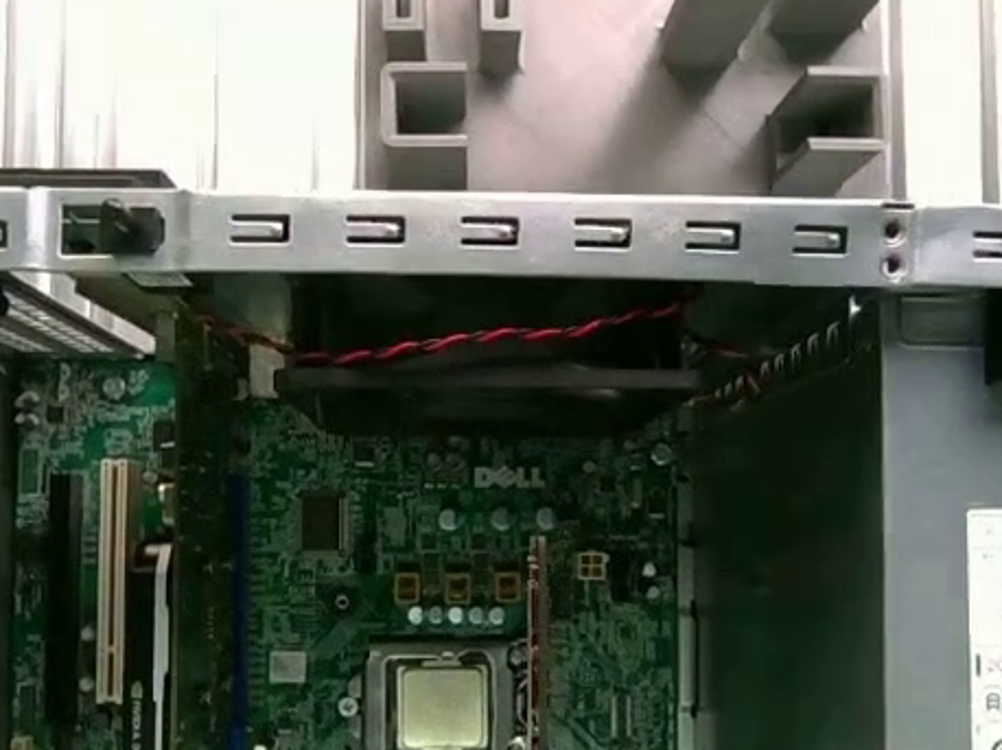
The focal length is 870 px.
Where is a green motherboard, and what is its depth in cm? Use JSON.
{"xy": [270, 604], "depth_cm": 31.9}
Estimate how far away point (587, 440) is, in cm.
32.6
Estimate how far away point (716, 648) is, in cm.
30.5
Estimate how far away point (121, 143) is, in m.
0.334
